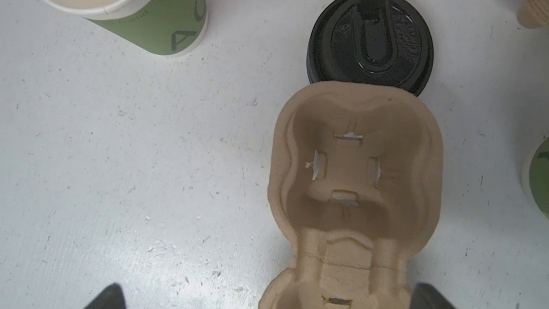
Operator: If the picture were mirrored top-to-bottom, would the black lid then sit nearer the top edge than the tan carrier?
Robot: no
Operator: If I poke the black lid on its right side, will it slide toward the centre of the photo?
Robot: yes
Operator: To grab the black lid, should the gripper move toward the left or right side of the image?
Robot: right
